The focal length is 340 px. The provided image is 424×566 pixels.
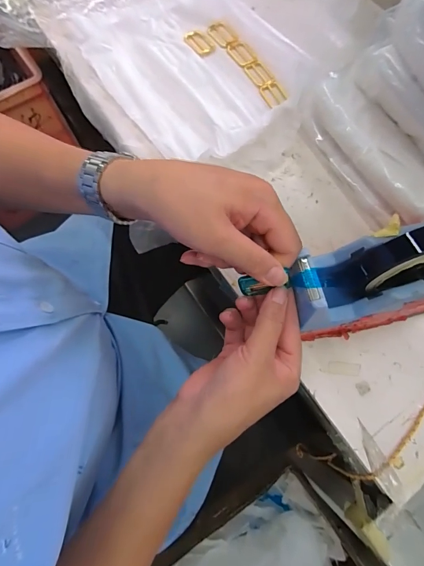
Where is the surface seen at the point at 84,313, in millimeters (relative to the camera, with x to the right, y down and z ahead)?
(-116, 28, 336)

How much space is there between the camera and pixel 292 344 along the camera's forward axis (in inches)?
11.52

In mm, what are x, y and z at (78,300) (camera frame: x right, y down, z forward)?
(-123, 16, 339)

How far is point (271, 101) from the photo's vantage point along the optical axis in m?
0.463

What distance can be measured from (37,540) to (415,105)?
46.4 cm

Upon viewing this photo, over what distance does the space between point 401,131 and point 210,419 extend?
36.7 centimetres

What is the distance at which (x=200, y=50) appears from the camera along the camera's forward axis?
1.636 ft

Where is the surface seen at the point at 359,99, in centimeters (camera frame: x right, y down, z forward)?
(17.3, -21.2, 37.5)

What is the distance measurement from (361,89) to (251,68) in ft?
0.578

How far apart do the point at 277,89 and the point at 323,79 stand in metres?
0.103

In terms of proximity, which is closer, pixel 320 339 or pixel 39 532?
pixel 39 532

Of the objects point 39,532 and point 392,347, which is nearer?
point 39,532

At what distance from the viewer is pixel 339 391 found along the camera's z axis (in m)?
0.336

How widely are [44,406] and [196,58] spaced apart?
486mm

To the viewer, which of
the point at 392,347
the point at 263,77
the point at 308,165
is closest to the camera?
the point at 392,347

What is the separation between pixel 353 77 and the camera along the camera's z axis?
0.385 meters

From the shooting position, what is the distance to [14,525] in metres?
0.198

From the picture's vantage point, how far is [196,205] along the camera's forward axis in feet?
0.802

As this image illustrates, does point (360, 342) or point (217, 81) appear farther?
point (217, 81)

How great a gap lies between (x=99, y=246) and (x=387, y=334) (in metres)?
0.403

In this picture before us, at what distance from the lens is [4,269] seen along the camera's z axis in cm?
26.5

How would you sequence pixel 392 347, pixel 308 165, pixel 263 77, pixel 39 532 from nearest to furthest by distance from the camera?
pixel 39 532, pixel 392 347, pixel 308 165, pixel 263 77

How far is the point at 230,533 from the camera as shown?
0.646 m
